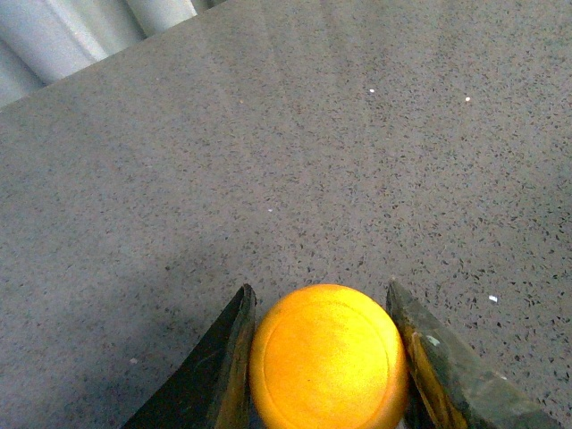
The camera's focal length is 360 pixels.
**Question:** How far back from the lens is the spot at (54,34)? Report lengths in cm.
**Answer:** 35.7cm

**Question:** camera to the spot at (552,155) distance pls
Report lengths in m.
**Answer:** 0.210m

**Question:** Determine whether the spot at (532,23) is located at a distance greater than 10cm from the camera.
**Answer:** yep

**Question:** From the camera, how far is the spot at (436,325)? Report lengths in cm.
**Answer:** 7.9cm

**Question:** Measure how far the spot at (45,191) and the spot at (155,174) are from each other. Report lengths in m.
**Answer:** 0.102m

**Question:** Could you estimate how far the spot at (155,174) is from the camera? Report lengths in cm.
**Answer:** 27.6cm

